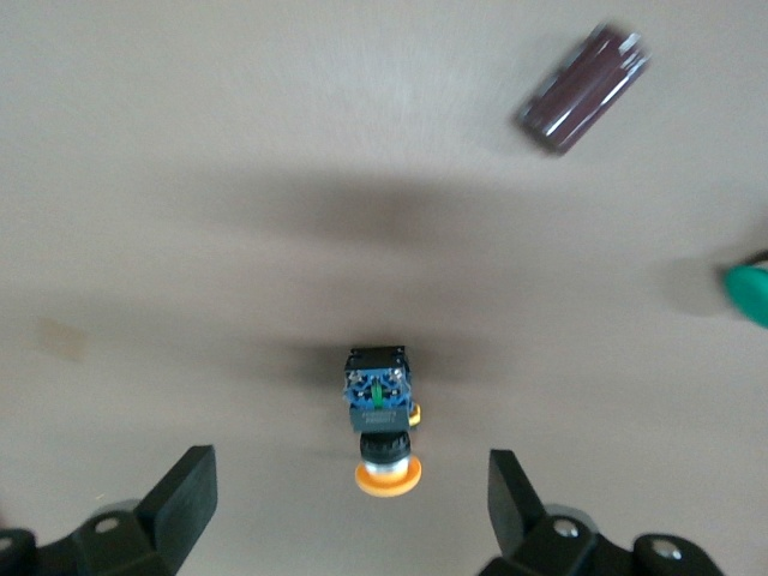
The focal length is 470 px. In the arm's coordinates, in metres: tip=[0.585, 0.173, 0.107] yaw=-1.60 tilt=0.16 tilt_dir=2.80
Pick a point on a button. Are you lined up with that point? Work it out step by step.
Button: pixel (384, 432)
Spot straight below the gripper: (373, 354)
Offset right in the picture ~ 0.006 m
Offset up in the picture ~ -0.046 m
Picture right, in the arm's axes = (cos(yaw), sin(yaw)) = (cos(-1.60), sin(-1.60)) = (-0.029, -1.000)
Picture up, in the arm's axes = (-sin(yaw), cos(yaw)) = (1.000, -0.029)
Move = offset right * picture right + offset up * picture up = 0.006 * (-0.029, -1.000) + (-0.046) * (1.000, -0.029) = (-0.046, -0.005) m
Goal = tip + move = (0.585, 0.173) + (-0.046, -0.005) = (0.539, 0.168) m
Distance to move = sqrt((-0.046)**2 + (-0.005)**2) = 0.046 m
Lined up (within 0.02 m)? 0.046 >= 0.02, so no
